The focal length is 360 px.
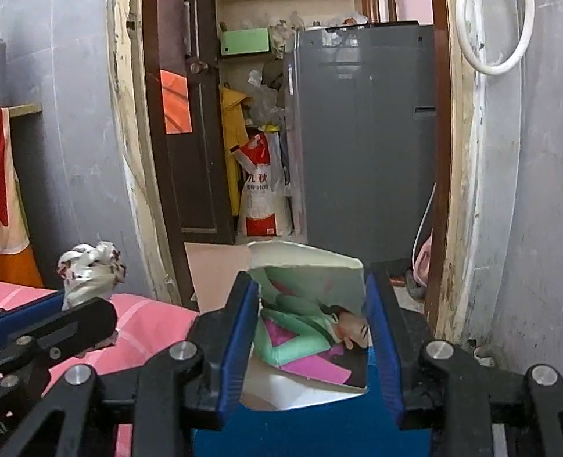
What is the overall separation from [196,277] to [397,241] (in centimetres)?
77.9

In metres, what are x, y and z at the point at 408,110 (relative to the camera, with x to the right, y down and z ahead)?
(0.381, -0.353, 0.982)

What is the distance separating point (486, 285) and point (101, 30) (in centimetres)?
104.5

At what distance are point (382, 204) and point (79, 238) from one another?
0.871 metres

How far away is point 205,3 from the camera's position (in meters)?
1.259

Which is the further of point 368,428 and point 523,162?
point 523,162

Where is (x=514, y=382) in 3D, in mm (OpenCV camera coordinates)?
(53, 38, 65)

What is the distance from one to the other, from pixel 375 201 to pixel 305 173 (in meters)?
0.239

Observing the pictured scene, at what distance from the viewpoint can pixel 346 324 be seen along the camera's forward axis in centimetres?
11.6

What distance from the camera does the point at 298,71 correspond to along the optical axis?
3.057 feet

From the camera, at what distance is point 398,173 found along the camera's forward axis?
3.457 ft

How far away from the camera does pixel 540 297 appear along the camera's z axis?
583 mm

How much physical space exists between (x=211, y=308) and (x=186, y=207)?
58.2 cm

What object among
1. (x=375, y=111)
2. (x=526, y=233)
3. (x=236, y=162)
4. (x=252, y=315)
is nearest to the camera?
(x=252, y=315)

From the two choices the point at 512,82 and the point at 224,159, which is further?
the point at 224,159

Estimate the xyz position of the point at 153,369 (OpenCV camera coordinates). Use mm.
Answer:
(-29, 32, 73)

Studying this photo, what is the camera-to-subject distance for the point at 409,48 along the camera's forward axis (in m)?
0.915

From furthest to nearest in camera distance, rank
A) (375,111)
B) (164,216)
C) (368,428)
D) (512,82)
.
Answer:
(375,111) → (164,216) → (512,82) → (368,428)

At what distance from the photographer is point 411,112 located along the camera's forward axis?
0.985m

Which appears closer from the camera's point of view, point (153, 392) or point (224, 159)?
point (153, 392)

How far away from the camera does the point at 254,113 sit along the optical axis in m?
1.610

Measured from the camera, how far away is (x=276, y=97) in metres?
1.533

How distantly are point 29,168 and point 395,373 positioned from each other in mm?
894
